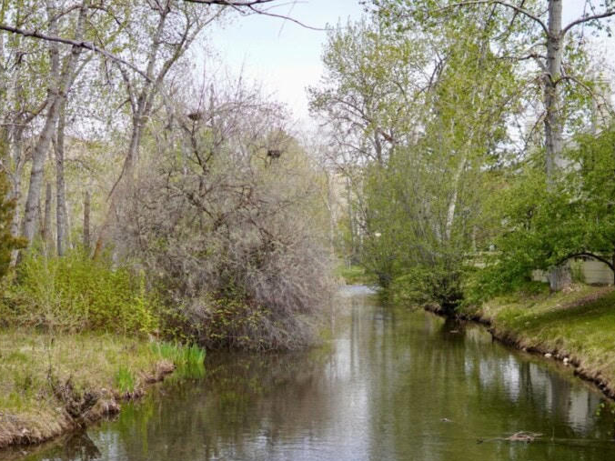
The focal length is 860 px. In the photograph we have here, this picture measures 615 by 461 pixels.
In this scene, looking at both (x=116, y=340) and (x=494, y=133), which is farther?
(x=494, y=133)

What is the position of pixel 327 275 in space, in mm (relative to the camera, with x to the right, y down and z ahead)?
(508, 1165, 22478)

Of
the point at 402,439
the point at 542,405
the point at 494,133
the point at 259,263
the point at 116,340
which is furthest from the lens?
the point at 494,133

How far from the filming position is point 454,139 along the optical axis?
1067 inches

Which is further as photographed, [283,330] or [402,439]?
[283,330]

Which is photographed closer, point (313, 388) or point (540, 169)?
point (313, 388)

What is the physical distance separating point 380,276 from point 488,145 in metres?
13.6

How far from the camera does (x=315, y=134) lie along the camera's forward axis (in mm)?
55567

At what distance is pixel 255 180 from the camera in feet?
70.2

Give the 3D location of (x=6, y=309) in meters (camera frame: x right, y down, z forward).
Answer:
(-6.45, 1.70, 18.18)

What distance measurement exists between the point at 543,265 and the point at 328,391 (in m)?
7.78

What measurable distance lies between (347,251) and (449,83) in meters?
19.5

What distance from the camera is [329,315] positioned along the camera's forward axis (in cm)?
2408

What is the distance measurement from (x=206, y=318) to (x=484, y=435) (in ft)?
32.3

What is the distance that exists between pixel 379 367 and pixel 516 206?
622cm

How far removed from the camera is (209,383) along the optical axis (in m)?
17.6

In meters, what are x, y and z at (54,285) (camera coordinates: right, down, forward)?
(-5.38, 1.18, 18.05)

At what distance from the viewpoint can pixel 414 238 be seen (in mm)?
32628

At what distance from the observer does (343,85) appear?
44913 mm

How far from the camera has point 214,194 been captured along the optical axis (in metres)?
21.1

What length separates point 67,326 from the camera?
61.3 ft

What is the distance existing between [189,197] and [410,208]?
14385 mm

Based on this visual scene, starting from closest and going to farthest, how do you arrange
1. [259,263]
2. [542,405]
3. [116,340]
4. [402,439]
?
[402,439], [542,405], [116,340], [259,263]
